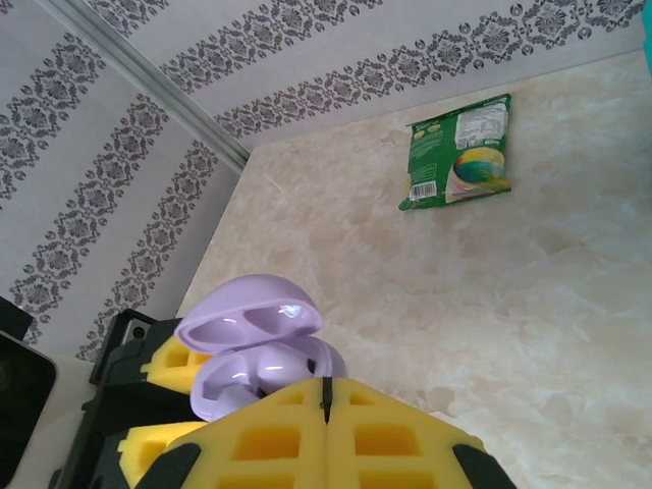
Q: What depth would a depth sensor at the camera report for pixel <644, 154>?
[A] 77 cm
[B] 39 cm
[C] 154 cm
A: B
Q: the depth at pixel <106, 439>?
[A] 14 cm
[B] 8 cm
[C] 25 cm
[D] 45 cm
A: A
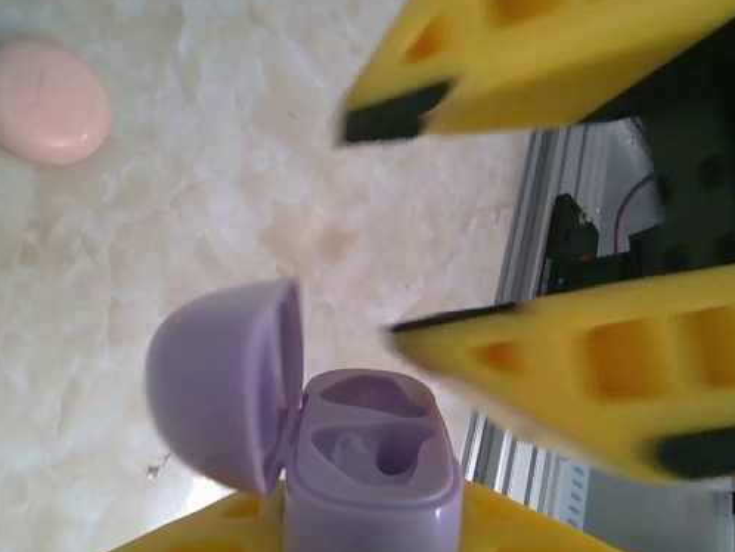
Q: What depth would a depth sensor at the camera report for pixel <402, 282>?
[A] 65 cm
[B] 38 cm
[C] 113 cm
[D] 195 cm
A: B
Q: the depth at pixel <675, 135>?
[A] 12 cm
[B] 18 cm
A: A
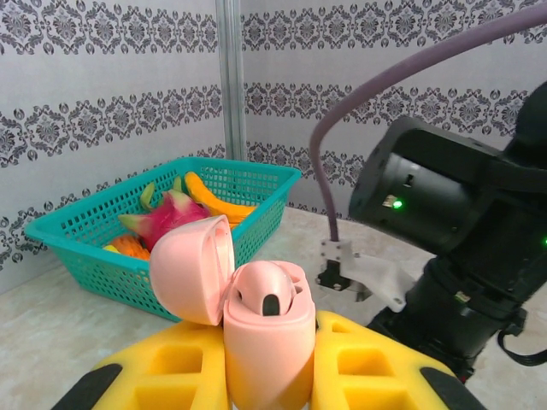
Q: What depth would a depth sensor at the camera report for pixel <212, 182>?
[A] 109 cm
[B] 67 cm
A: B
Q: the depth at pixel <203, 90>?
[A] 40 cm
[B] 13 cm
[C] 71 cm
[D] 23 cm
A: C
